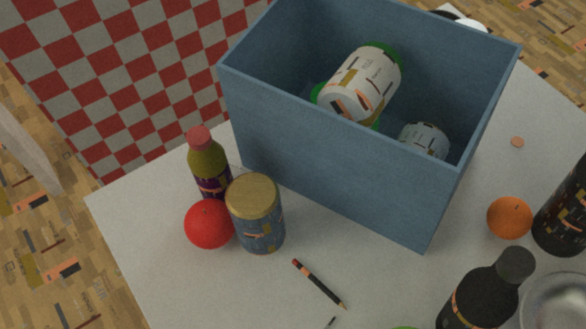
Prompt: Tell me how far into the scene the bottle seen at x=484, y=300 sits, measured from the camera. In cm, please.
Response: 47.8 centimeters

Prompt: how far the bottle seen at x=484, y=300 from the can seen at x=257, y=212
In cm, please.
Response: 26.7 centimeters

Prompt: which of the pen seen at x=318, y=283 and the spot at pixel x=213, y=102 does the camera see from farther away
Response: The spot at pixel x=213, y=102

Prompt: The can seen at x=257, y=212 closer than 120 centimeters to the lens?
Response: Yes

